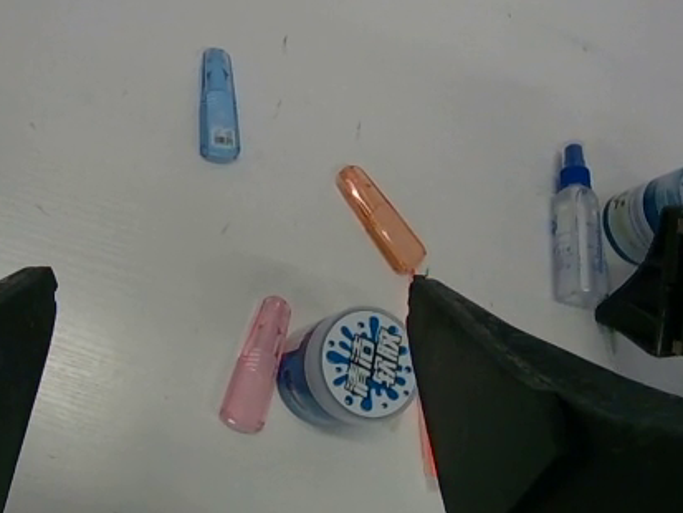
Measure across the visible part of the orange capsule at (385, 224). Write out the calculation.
Physical size: about 8.8 cm
Opposite edges: (346, 166), (416, 270)
Size in pixels = sqrt((416 - 346)^2 + (270 - 166)^2) = 125 px
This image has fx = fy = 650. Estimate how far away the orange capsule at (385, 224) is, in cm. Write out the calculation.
Distance from the camera = focal length * physical size / size in pixels = 650 * 8.8 / 125 = 45.8 cm
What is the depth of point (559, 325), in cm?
48.7
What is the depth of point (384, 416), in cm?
35.0
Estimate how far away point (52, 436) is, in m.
0.360
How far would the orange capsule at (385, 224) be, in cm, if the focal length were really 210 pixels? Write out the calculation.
Distance from the camera = focal length * physical size / size in pixels = 210 * 8.8 / 125 = 14.8 cm
